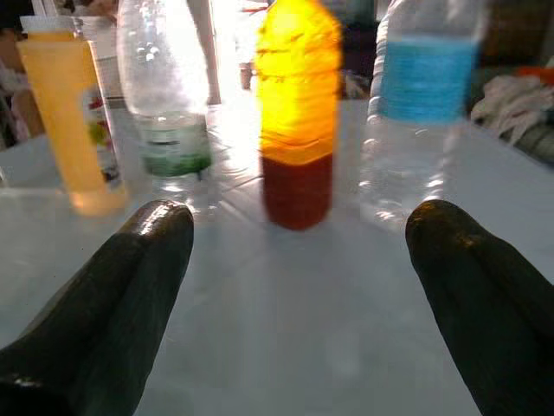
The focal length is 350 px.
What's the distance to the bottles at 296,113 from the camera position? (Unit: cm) 25.9 centimeters.
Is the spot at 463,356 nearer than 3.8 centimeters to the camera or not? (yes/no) No.
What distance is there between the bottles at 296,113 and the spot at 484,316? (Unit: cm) 21.2 centimeters.
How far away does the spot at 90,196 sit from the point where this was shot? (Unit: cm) 33.3 centimeters.
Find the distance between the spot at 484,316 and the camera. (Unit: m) 0.068 meters.
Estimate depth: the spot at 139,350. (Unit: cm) 6.7 centimeters.
